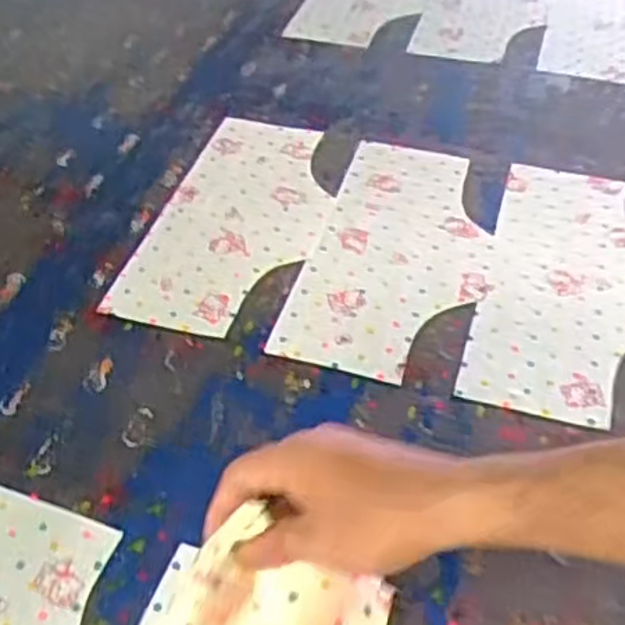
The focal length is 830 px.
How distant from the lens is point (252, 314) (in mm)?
700

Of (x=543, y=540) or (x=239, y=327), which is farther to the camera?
(x=239, y=327)

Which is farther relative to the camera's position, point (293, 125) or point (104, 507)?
point (293, 125)

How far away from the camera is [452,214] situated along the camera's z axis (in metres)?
0.796

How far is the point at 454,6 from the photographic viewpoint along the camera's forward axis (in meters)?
1.116

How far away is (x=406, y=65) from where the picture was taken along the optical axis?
3.334 feet

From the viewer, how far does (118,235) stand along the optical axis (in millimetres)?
790

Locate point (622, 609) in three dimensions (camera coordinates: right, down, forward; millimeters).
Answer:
(188, 180, 507)

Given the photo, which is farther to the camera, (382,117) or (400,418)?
(382,117)

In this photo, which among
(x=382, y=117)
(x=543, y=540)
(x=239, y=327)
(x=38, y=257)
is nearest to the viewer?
(x=543, y=540)

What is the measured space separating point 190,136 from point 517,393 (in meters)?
0.469

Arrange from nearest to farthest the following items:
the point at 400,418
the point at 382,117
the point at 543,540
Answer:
the point at 543,540
the point at 400,418
the point at 382,117

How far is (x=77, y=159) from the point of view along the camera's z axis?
34.59 inches

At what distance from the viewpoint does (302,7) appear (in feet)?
3.577

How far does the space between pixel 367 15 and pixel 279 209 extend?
1.309 feet

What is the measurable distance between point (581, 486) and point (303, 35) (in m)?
0.830

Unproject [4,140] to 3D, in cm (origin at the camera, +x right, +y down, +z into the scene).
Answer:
(-34.2, -19.1, 91.6)

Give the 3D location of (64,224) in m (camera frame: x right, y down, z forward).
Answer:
(-0.243, -0.086, 0.806)

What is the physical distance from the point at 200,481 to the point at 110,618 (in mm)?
110

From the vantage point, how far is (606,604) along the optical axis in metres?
0.509

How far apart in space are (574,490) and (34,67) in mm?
870

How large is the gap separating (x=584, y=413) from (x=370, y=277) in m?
0.213

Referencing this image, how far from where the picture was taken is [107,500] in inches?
22.19
